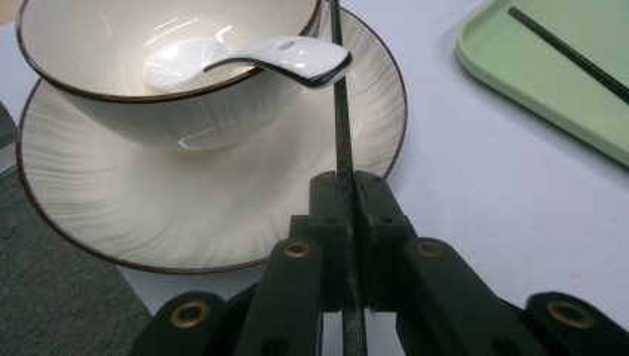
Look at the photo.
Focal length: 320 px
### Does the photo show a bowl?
Yes

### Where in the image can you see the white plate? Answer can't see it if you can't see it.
184,223

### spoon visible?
Yes

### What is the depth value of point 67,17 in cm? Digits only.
13.3

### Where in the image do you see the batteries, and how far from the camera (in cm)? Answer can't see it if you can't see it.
can't see it

